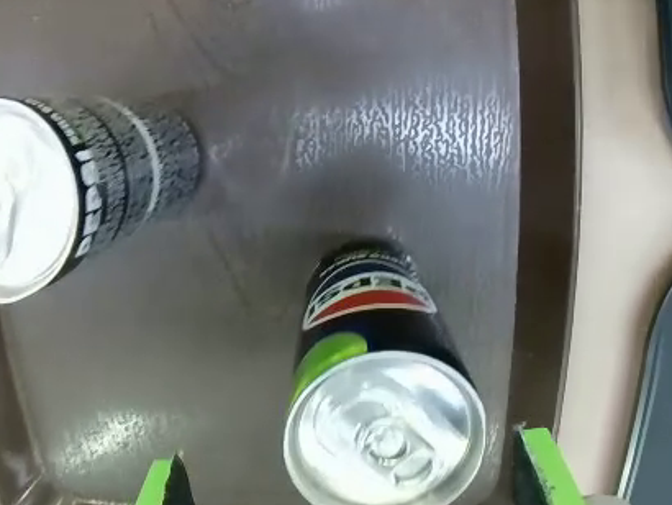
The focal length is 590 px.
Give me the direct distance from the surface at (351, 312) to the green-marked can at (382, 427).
37 mm
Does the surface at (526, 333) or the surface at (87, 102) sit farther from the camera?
The surface at (526, 333)
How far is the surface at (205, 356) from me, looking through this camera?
268 mm
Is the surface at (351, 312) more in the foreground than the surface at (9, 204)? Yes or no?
No
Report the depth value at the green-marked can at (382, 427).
144 mm
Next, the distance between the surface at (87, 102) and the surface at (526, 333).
205 mm
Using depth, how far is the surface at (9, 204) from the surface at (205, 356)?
152 mm
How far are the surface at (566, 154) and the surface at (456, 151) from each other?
46 mm
